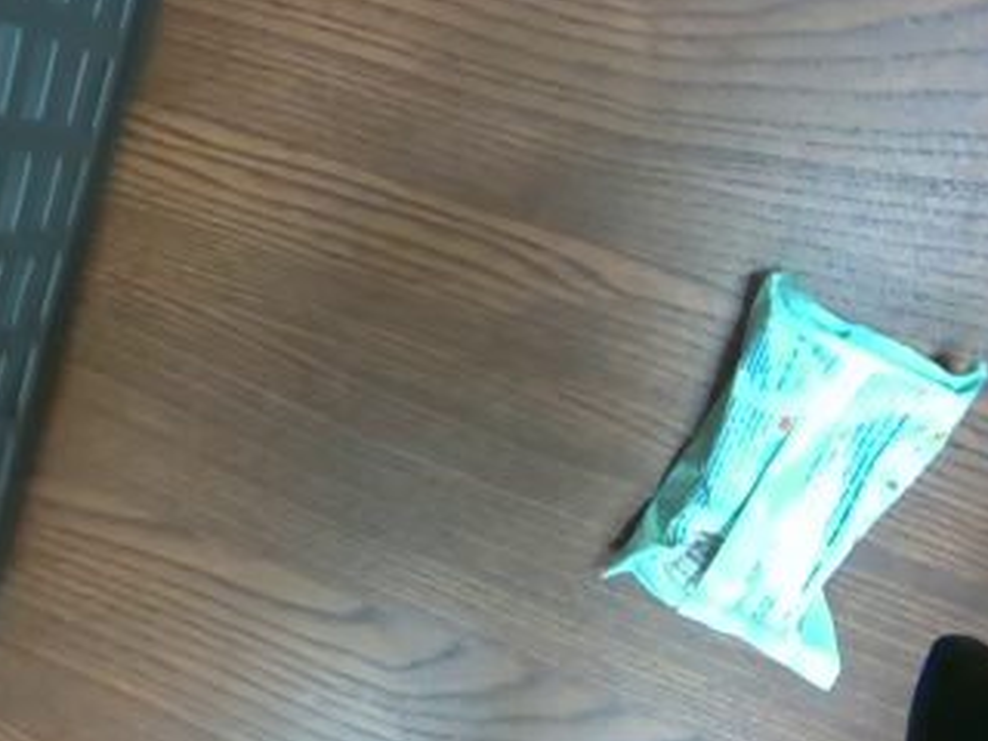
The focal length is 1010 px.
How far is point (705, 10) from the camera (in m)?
0.35
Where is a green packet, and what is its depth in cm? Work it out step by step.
Pixel: (825, 430)
Edges: (720, 627), (875, 335)
Size in pixels = √((875 − 720)² + (627 − 335)²) = 331 px
Real size ≈ 11.5 cm
Distance = focal length × real size ÷ size in pixels = 1010 × 11.5 ÷ 331 = 35.1 cm
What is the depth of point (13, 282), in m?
0.35
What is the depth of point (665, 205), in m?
0.36
